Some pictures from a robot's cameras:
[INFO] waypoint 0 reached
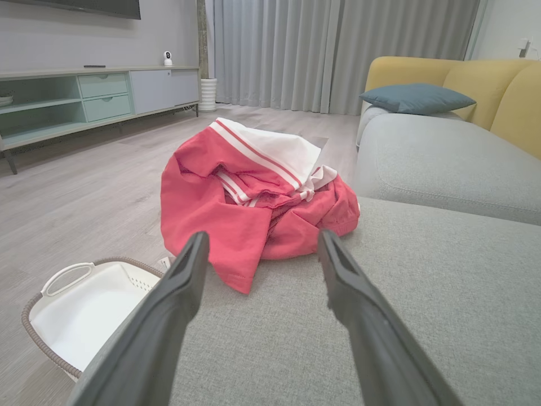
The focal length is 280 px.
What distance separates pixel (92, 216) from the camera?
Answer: 1106 mm
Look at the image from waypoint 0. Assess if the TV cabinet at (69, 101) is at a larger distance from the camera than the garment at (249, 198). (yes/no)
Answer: Yes
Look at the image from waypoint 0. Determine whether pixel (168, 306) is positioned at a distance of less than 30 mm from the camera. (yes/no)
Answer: No
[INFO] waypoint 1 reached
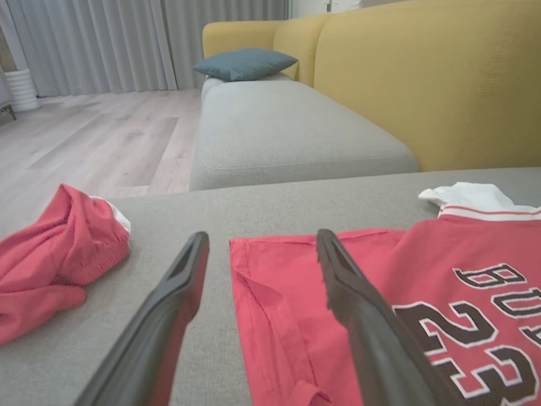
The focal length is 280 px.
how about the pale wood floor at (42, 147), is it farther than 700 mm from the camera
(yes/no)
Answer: Yes
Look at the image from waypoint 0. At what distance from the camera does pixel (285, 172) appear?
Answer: 360 mm
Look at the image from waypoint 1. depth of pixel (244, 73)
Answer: 1561 mm
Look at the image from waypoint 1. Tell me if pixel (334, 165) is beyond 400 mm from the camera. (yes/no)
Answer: Yes
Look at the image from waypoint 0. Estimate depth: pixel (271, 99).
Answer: 3919 mm
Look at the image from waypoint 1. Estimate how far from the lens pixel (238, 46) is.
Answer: 2579 mm
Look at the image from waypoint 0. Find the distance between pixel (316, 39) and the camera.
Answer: 3472 mm
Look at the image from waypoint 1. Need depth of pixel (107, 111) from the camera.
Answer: 2557 mm
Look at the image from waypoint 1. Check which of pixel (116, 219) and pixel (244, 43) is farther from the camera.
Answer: Pixel (244, 43)
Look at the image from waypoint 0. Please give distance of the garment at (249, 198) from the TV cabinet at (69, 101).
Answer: 1980 mm
